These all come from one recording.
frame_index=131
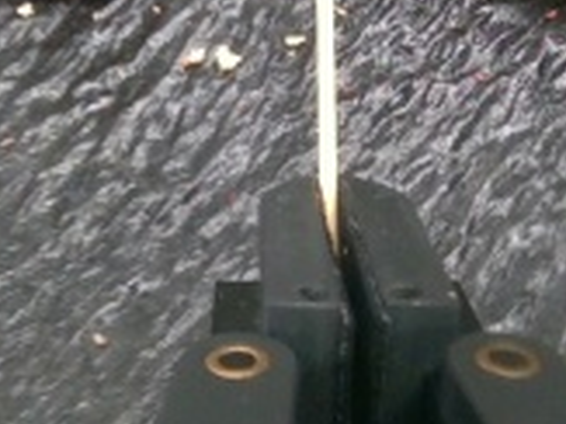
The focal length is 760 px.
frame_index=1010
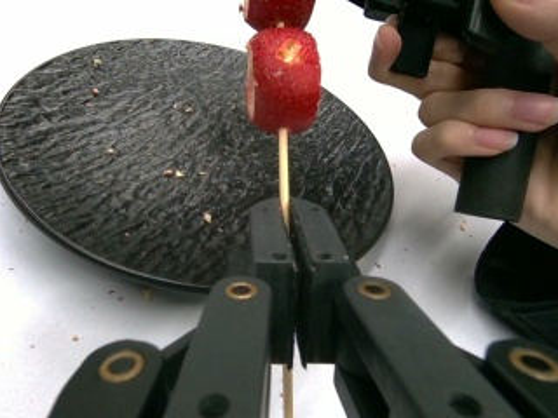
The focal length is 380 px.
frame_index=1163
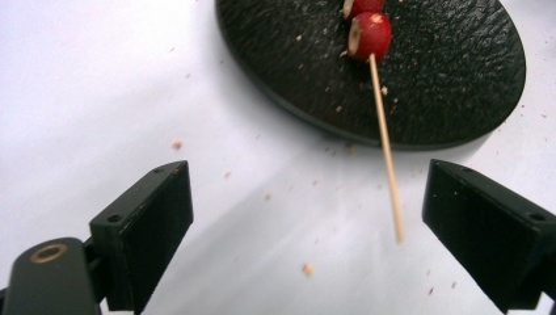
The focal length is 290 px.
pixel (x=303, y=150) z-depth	6.4 inches
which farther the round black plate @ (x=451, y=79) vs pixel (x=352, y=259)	the round black plate @ (x=451, y=79)
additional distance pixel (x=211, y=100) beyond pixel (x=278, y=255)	1.2 inches
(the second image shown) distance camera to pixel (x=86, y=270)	5.9 inches
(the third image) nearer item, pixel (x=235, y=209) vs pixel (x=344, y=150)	pixel (x=235, y=209)
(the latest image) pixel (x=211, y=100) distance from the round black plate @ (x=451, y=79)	6.1 inches
